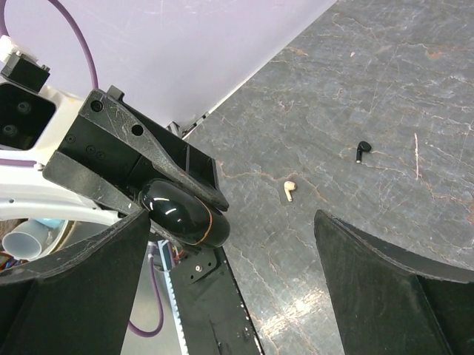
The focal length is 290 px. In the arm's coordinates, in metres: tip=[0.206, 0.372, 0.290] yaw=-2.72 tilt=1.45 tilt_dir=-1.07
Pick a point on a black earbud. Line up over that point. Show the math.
Black earbud: pixel (364, 147)
Spot straight below the gripper: (355, 297)
Gap right in the image ≈ 0.059 m
Gap up in the image ≈ 0.195 m
Image right, in the arm's axes = (cos(yaw), sin(yaw)) = (cos(-2.72), sin(-2.72)) = (-0.912, -0.409)
Image up, in the arm's axes = (-sin(yaw), cos(yaw)) = (0.409, -0.912)
Move = gap right × image right + gap up × image up = 0.059 × (-0.912, -0.409) + 0.195 × (0.409, -0.912) = (0.026, -0.202) m
New position = tip + move = (0.206, 0.372) + (0.026, -0.202) = (0.232, 0.170) m
Distance to move = √(0.026² + (-0.202)²) = 0.204 m
Lined up to begin with (within 0.02 m)? 0.204 ≥ 0.02, so no
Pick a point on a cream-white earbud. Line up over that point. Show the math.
Cream-white earbud: pixel (289, 186)
Spot straight below the gripper: (355, 297)
Gap right in the image ≈ -0.062 m
Gap up in the image ≈ 0.168 m
Image right, in the arm's axes = (cos(yaw), sin(yaw)) = (cos(-2.72), sin(-2.72)) = (-0.912, -0.409)
Image up, in the arm's axes = (-sin(yaw), cos(yaw)) = (0.409, -0.912)
Move = gap right × image right + gap up × image up = -0.062 × (-0.912, -0.409) + 0.168 × (0.409, -0.912) = (0.125, -0.128) m
New position = tip + move = (0.206, 0.372) + (0.125, -0.128) = (0.331, 0.244) m
Distance to move = √(0.125² + (-0.128)²) = 0.179 m
Lined up to begin with (within 0.02 m)? 0.179 ≥ 0.02, so no
